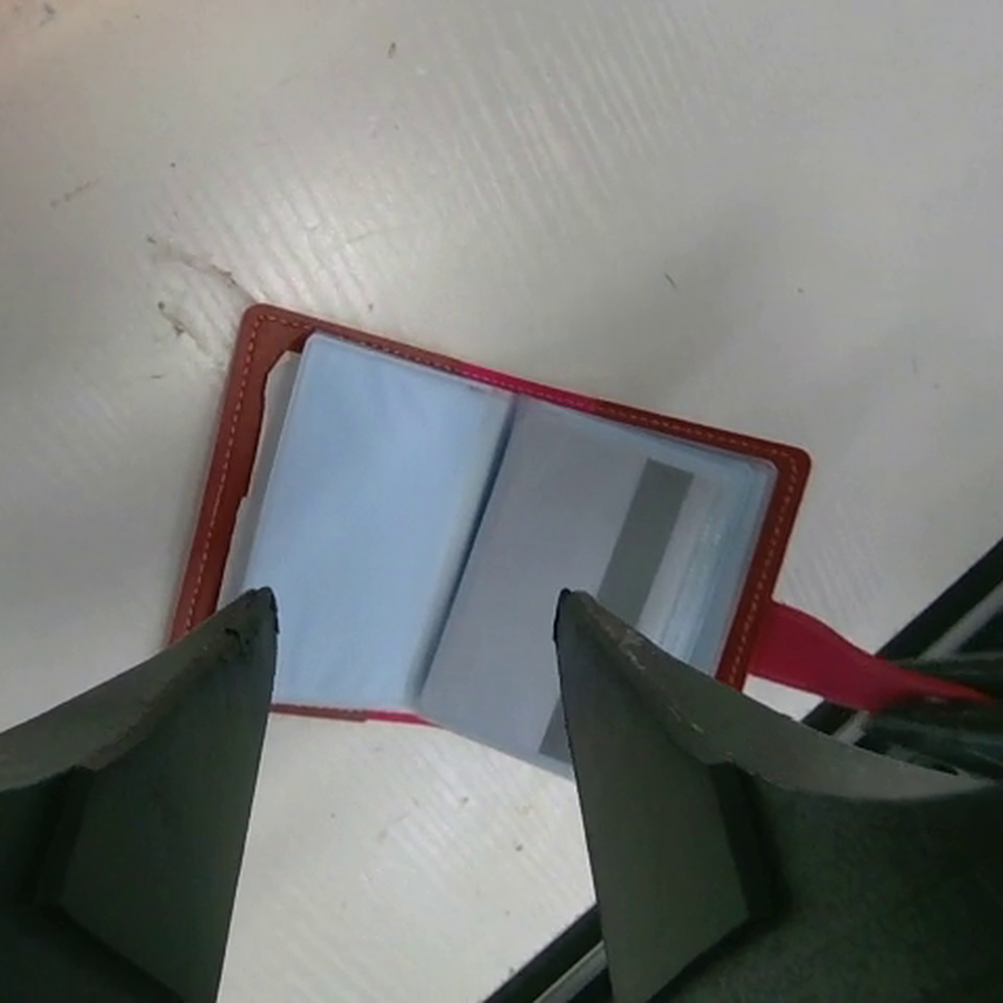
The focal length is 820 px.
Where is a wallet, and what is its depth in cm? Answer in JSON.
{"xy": [414, 496], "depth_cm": 22.6}
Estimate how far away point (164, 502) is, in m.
0.202
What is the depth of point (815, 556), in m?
0.285
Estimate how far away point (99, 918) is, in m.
0.070
